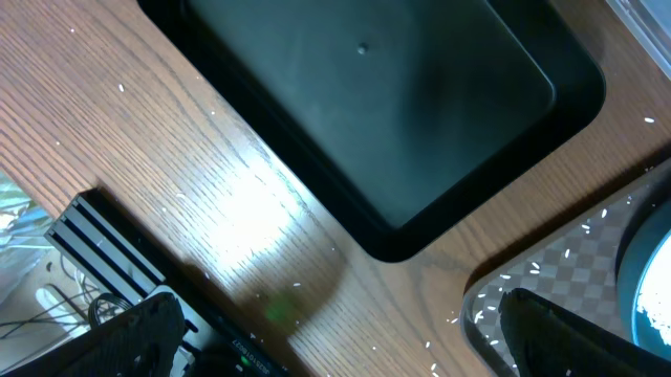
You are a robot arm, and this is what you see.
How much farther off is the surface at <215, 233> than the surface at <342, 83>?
approximately 1.7 inches
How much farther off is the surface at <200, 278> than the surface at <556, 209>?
approximately 2.0 inches
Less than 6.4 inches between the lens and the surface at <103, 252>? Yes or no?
no
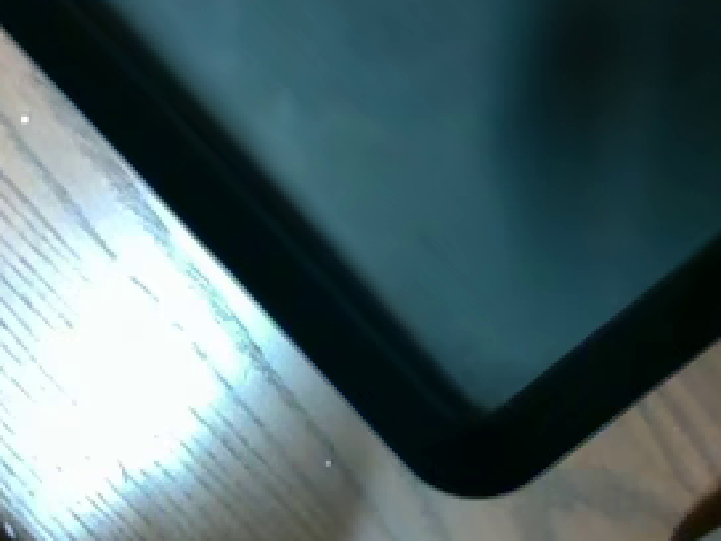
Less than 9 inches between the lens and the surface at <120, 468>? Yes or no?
no
